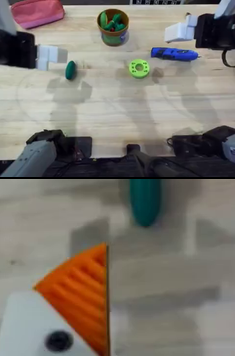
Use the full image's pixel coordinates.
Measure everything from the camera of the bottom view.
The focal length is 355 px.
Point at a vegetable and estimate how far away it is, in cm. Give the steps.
Position in the image: (144, 181)
Opposite edges: (129, 183), (162, 183)
Size in pixels = 162 − 129 = 33 px
Physical size ≈ 3.6 cm
Distance = focal length × physical size / size in pixels = 355 × 3.6 / 33 = 38.7 cm
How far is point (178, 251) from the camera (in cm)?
40.7
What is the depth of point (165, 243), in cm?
40.7
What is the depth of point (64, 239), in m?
0.411
